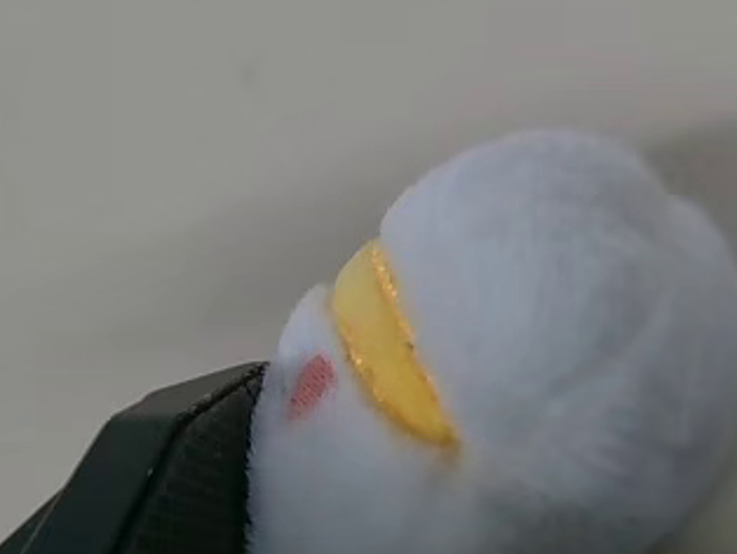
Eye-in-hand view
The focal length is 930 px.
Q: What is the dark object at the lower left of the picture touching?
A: It is touching the fluffy white plush item.
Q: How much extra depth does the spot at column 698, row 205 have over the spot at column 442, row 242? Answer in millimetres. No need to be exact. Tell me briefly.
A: Approximately 22 mm.
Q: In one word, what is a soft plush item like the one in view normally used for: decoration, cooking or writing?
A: Decoration
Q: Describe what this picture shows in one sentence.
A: A close-up of a fluffy white plush item with a shiny yellow band and a small pinkish-red patch, next to a dark gripper part, against a plain greyish background.
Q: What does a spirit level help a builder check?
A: Whether a surface is level
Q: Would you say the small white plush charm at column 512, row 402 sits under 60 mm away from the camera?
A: no
